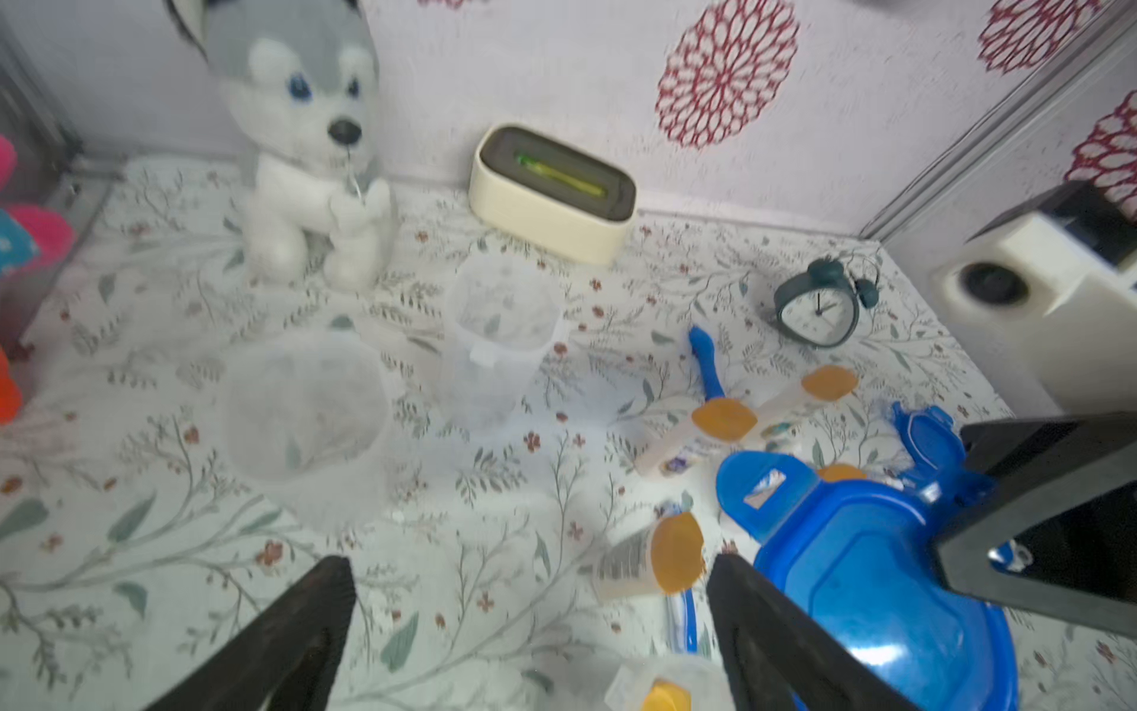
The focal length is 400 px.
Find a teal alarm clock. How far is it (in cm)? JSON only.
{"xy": [819, 302], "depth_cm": 48.5}
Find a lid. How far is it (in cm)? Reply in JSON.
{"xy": [847, 561], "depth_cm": 13.2}
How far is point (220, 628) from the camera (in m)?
0.25
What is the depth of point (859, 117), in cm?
56.9
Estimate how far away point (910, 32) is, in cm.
48.6
